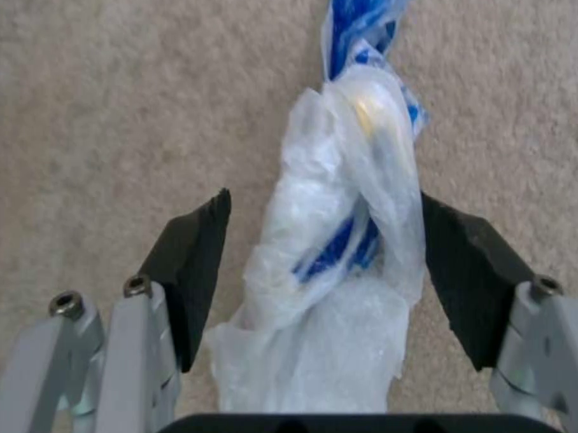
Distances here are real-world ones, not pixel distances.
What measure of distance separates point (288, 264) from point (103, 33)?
0.513 ft

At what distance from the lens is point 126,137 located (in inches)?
6.75

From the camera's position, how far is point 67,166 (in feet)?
0.568

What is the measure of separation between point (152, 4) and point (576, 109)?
230 mm

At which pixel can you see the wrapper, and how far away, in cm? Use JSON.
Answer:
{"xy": [346, 250], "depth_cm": 11.8}

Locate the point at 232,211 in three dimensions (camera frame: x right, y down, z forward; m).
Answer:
(-0.029, -0.002, 0.160)

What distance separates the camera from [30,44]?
0.185 metres

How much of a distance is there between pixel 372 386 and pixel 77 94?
19.1cm

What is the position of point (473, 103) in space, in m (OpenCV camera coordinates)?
(0.094, -0.043, 0.156)

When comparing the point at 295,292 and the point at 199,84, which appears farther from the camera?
the point at 199,84

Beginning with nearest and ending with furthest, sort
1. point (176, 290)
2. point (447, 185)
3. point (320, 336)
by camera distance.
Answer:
point (176, 290) → point (320, 336) → point (447, 185)

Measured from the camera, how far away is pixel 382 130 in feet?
0.356

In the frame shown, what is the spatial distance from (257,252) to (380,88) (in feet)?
0.213

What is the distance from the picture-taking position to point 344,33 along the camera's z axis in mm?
149

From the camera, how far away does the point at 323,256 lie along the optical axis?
11.8 cm

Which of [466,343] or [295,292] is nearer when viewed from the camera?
[466,343]

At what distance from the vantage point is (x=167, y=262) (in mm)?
86

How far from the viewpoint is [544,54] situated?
0.511 feet
